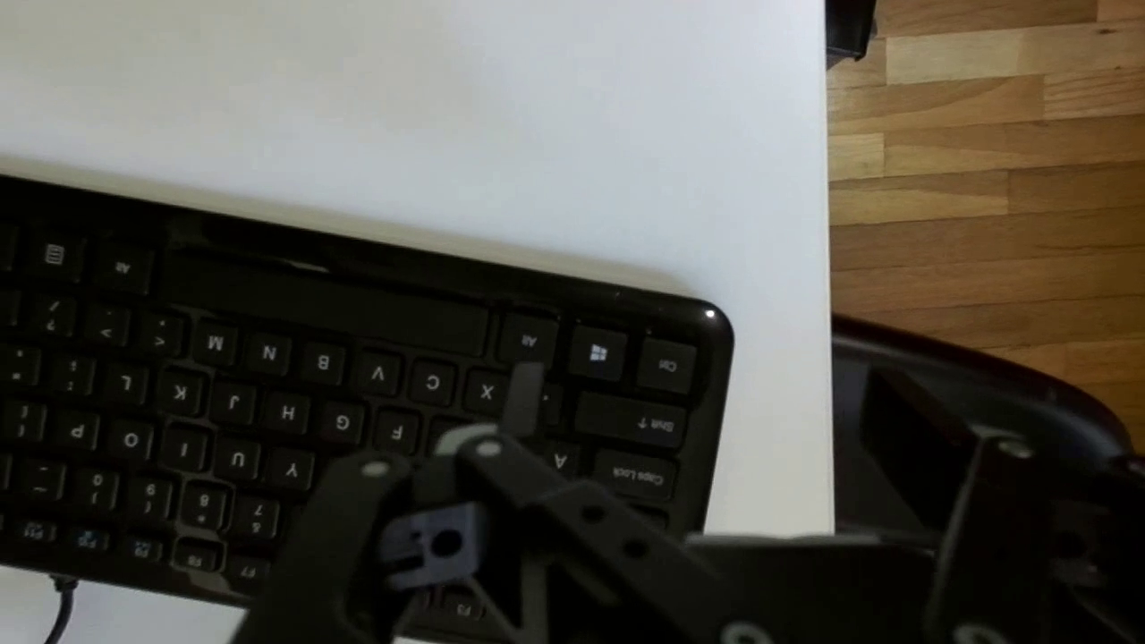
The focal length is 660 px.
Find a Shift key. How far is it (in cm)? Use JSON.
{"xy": [631, 419], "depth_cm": 22.7}
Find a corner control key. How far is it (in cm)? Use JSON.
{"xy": [666, 366], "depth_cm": 22.6}
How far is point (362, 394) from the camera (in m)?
0.227
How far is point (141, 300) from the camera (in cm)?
22.7
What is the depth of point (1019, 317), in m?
0.921
